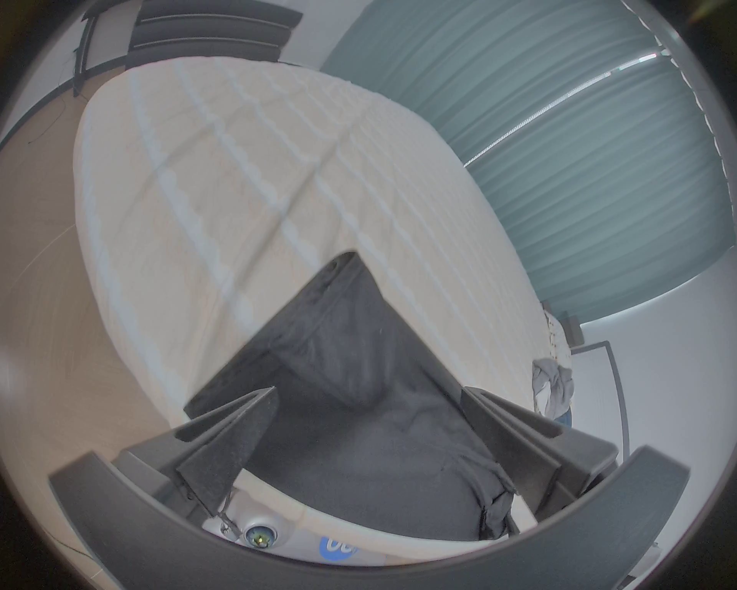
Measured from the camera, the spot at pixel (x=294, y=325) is 14.1 cm away.
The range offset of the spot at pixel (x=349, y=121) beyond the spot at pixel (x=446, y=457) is 13.0 cm.
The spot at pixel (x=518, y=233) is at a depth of 123.6 cm.
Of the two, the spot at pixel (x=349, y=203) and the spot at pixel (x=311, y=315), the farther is the spot at pixel (x=349, y=203).
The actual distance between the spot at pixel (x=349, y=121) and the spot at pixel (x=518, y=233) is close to 149.3 cm.
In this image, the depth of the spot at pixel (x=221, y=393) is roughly 9.9 cm.
